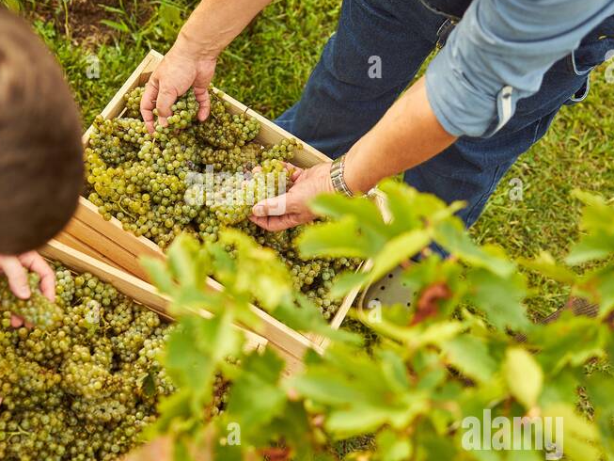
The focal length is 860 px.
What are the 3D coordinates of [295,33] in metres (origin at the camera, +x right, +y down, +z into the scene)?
(-0.05, -0.85, 3.73)

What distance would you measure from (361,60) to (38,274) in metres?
1.19

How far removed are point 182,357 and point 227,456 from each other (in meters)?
0.15

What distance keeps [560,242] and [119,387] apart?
215cm

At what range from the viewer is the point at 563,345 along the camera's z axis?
1.19 metres

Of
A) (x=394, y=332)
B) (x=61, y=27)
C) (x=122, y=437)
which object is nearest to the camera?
(x=394, y=332)

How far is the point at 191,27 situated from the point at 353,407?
1.69 meters

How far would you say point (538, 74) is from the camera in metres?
1.95

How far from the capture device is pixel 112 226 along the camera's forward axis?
2.41m

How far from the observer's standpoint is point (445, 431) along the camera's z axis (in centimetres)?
114

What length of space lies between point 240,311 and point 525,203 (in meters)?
2.77

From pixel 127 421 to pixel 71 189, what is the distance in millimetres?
1014

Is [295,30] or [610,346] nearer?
[610,346]

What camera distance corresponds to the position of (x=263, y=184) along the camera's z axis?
102 inches

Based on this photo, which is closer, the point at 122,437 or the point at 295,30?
the point at 122,437

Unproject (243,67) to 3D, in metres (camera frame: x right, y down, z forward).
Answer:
(-0.27, -0.69, 3.61)

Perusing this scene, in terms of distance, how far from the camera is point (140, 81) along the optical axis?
8.96 feet

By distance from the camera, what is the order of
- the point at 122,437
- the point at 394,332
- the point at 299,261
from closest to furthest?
the point at 394,332 < the point at 122,437 < the point at 299,261

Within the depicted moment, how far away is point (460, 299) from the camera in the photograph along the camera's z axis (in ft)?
4.21

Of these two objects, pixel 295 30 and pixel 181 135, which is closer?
pixel 181 135

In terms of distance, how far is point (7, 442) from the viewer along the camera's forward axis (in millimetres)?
2100

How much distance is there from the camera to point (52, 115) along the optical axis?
1275 mm

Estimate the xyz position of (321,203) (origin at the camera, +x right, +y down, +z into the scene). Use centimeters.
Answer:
(2, -4, 115)
